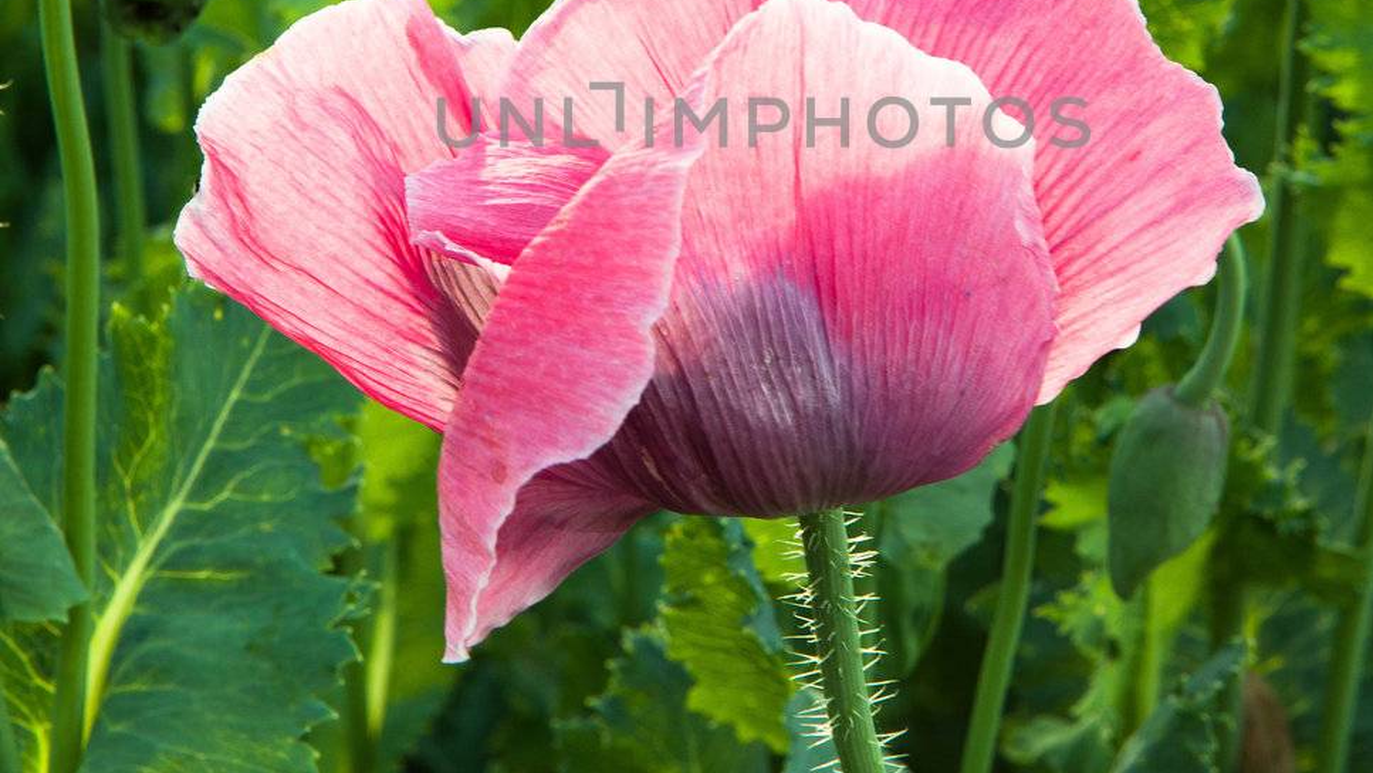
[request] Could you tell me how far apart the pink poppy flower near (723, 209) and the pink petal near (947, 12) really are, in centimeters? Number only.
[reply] 3.1
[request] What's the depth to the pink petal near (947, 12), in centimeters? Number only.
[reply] 36.2
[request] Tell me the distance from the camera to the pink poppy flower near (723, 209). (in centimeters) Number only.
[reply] 35.0
